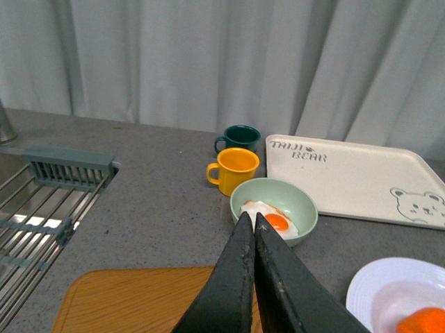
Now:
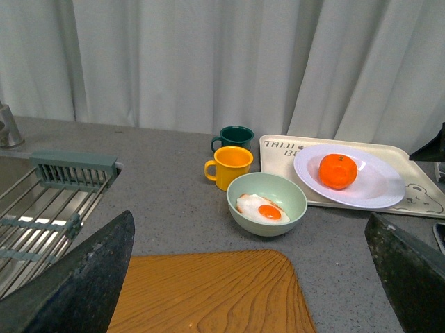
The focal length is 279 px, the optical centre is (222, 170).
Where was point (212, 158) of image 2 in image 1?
[215, 160]
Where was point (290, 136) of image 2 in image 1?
[299, 136]
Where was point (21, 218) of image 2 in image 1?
[13, 217]
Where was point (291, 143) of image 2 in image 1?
[299, 144]
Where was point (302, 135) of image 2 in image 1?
[311, 136]
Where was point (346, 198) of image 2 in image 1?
[358, 208]
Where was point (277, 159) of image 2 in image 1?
[284, 162]
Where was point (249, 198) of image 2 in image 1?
[255, 206]
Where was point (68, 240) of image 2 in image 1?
[59, 246]
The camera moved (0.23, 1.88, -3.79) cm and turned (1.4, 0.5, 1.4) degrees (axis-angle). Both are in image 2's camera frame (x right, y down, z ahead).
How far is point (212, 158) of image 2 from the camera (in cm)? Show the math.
Match in image 1: (215, 160)
Lens distortion: small
With the camera's turn undone = (215, 160) rotated by (-1.4, -0.5, -1.4) degrees = (212, 167)
Parallax in y = 167 − 158 = 9 px, too small to triangulate
Estimated depth ≈ 67.2 cm
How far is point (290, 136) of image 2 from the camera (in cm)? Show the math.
Match in image 1: (299, 136)
Lens distortion: small
With the camera's turn undone = (299, 136) rotated by (-1.4, -0.5, -1.4) degrees = (295, 141)
Parallax in x = 295 − 290 = 5 px, too small to triangulate
Estimated depth ≈ 74.7 cm
